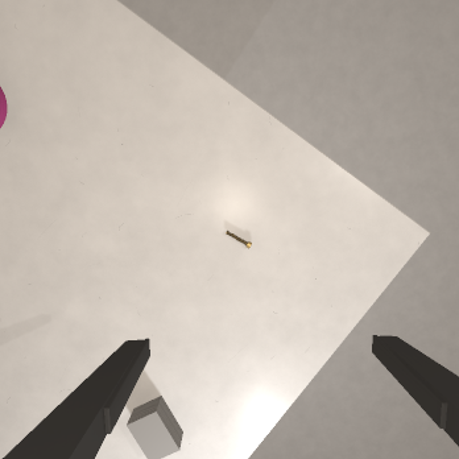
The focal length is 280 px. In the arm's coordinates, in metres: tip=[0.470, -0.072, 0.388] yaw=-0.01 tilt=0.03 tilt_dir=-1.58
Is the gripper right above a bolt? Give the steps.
Bolt: pixel (245, 243)
Spot straight below the gripper: (239, 228)
Gap right in the picture ≈ 0.009 m
Gap up in the picture ≈ -0.020 m
Picture right, in the arm's axes = (cos(yaw), sin(yaw)) = (cos(-0.01), sin(-0.01)) = (1.000, -0.010)
Picture up, in the arm's axes = (-sin(yaw), cos(yaw)) = (0.010, 1.000)
Move = gap right × picture right + gap up × picture up = 0.009 × (1.000, -0.010) + (-0.020) × (0.010, 1.000) = (0.009, -0.020) m
Target = tip + move = (0.470, -0.072) + (0.009, -0.020) = (0.479, -0.092) m
Length of the move = √(0.009² + (-0.020)²) = 0.022 m
Lined up (within 0.02 m)? 0.022 ≥ 0.02, so no
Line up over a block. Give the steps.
Block: pixel (156, 429)
Spot straight below the gripper: (239, 228)
Gap right in the picture ≈ -0.126 m
Gap up in the picture ≈ -0.290 m
Picture right, in the arm's axes = (cos(yaw), sin(yaw)) = (cos(-0.01), sin(-0.01)) = (1.000, -0.010)
Picture up, in the arm's axes = (-sin(yaw), cos(yaw)) = (0.010, 1.000)
Move = gap right × picture right + gap up × picture up = -0.126 × (1.000, -0.010) + (-0.290) × (0.010, 1.000) = (-0.129, -0.289) m
Target = tip + move = (0.470, -0.072) + (-0.129, -0.289) = (0.341, -0.361) m
Length of the move = √((-0.129)² + (-0.289)²) = 0.316 m
Lined up before the move (within 0.02 m)? 0.316 ≥ 0.02, so no
